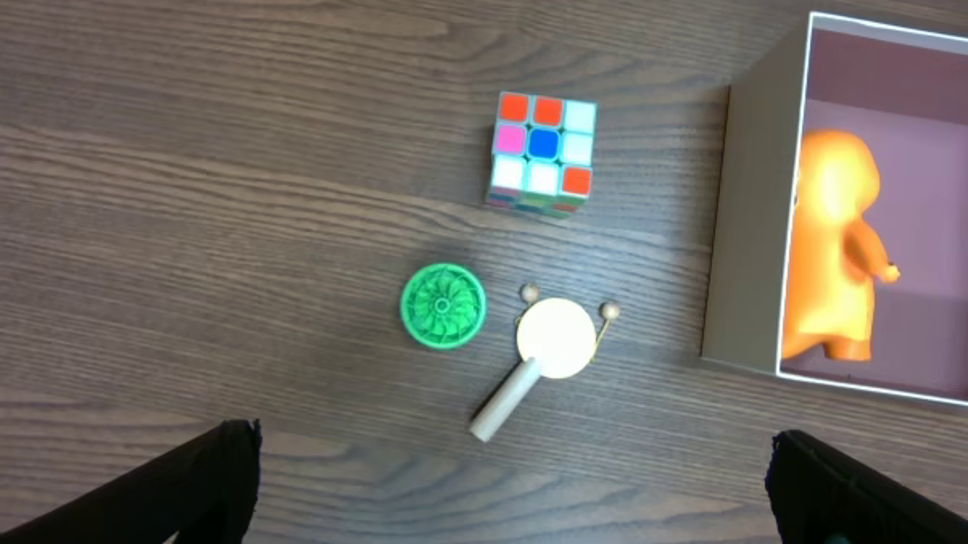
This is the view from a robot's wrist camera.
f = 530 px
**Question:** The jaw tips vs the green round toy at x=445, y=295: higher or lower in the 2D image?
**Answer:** Lower

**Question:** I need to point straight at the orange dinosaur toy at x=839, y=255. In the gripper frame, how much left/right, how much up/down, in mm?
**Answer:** Right by 180mm, down by 52mm

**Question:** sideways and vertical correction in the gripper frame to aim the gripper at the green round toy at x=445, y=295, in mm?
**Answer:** Left by 43mm, down by 85mm

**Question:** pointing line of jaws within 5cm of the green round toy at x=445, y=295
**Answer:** No

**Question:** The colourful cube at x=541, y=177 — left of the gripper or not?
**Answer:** No

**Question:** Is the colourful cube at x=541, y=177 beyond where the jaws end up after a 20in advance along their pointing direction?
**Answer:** No

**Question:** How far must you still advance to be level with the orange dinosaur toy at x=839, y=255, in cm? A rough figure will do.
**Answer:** 19cm

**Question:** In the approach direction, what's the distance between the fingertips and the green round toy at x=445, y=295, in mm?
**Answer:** 204mm

